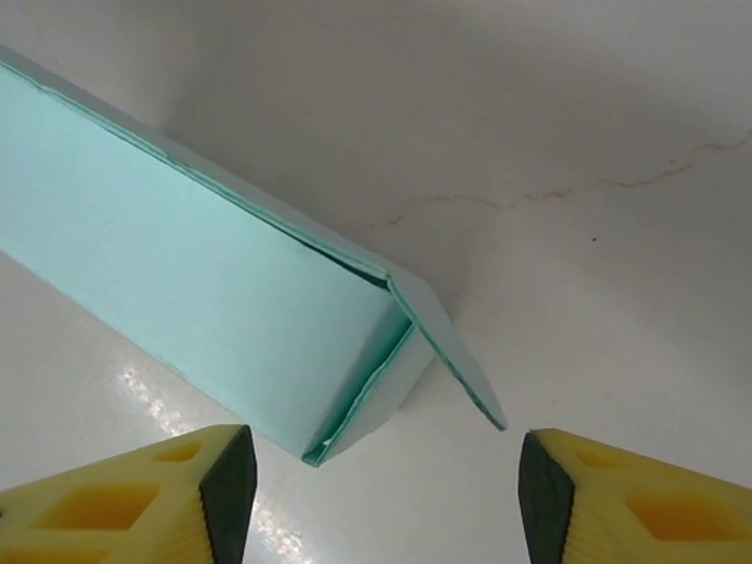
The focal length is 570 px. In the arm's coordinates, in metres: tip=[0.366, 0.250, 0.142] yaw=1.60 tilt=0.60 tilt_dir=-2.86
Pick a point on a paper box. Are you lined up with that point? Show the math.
Paper box: pixel (306, 333)
Spot straight below the gripper: (443, 376)
Gap right in the image ~ -0.020 m
Gap up in the image ~ 0.019 m
Image right, in the arm's axes = (cos(yaw), sin(yaw)) = (cos(1.60), sin(1.60)) = (-0.029, 1.000)
Image up, in the arm's axes = (-sin(yaw), cos(yaw)) = (-1.000, -0.029)
Move = gap right * image right + gap up * image up = -0.020 * (-0.029, 1.000) + 0.019 * (-1.000, -0.029) = (-0.018, -0.021) m
Goal = tip + move = (0.366, 0.250) + (-0.018, -0.021) = (0.348, 0.229) m
Length of the move = sqrt((-0.018)**2 + (-0.021)**2) = 0.028 m
Lined up (within 0.02 m)? 0.028 >= 0.02, so no
